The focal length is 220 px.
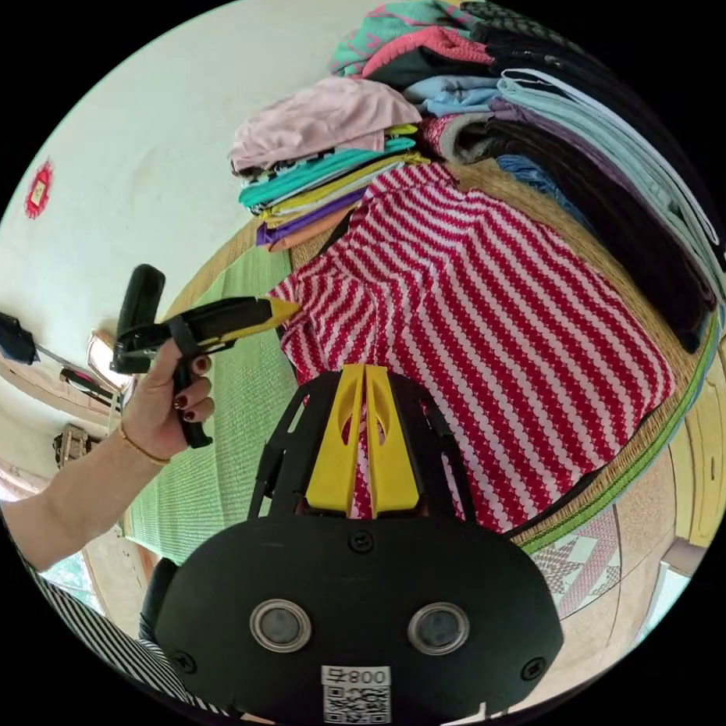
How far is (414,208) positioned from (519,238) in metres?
0.115

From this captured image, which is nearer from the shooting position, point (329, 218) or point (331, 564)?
point (331, 564)

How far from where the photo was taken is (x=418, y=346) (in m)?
0.148

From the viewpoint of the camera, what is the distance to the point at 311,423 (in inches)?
3.19

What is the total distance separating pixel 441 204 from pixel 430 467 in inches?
8.94

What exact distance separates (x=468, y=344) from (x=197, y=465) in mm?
396

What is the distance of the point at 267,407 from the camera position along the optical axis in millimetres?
240

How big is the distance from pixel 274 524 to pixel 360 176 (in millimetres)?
396

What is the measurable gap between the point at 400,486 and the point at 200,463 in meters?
0.354

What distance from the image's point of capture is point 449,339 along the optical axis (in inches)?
5.49

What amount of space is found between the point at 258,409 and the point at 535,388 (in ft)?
0.890

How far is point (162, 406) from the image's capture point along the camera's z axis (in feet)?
0.413

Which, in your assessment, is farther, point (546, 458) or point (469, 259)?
point (469, 259)

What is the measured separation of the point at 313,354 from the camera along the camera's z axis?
190 millimetres

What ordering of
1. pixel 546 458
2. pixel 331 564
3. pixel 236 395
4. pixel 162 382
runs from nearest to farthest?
pixel 331 564 → pixel 546 458 → pixel 162 382 → pixel 236 395

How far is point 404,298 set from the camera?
0.543 ft

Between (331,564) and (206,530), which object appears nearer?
(331,564)

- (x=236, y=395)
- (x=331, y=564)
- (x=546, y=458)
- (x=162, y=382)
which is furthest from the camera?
(x=236, y=395)

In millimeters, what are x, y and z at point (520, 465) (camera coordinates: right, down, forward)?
(88, 55, 94)

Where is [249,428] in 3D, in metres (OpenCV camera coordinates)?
(-0.141, 0.081, 0.242)

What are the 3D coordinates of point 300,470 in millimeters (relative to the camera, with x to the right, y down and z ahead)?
(-21, 35, 65)

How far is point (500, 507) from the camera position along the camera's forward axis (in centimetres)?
9.2

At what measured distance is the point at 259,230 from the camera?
32.1cm
